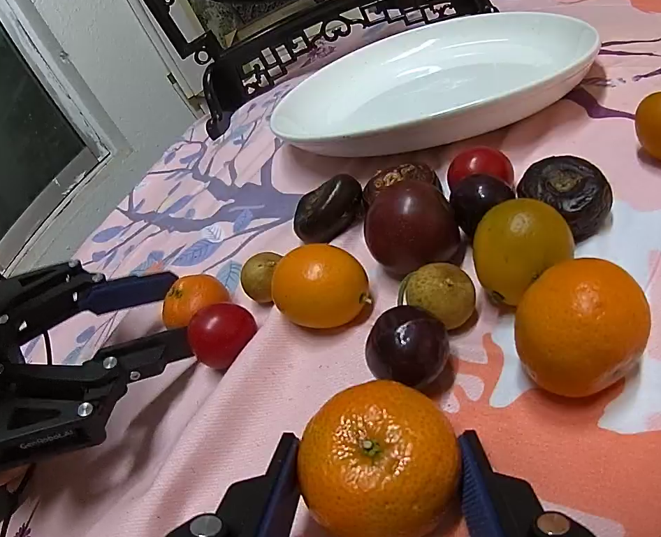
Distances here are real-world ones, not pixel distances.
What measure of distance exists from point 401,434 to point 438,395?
0.04m

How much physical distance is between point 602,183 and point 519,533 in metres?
0.14

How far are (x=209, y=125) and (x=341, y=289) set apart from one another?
1.493ft

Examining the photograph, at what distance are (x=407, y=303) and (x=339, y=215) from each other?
8.0cm

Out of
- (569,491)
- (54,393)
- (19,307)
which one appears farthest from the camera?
(19,307)

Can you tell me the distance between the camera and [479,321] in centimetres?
14.9

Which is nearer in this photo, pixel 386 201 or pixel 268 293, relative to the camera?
pixel 386 201

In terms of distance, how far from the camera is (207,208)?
14.12 inches

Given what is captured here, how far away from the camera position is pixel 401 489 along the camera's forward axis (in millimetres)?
90

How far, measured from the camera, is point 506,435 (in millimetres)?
113

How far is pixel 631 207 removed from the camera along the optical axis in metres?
0.15

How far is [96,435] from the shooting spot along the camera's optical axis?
0.15m

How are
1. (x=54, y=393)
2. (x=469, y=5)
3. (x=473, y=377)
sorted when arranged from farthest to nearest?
(x=469, y=5) → (x=54, y=393) → (x=473, y=377)

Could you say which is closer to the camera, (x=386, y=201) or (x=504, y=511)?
(x=504, y=511)

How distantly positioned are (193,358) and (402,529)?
158 millimetres

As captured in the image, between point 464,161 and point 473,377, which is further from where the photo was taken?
point 464,161

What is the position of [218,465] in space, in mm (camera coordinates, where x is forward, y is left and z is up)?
(153, 46, -75)

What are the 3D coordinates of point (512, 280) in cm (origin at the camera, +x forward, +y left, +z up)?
(13.3, -6.0, -0.3)

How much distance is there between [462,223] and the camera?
0.17 m

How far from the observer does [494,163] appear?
18.2 centimetres

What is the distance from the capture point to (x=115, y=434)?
205 mm

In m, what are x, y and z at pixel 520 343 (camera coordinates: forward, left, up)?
(0.111, -0.053, -0.020)
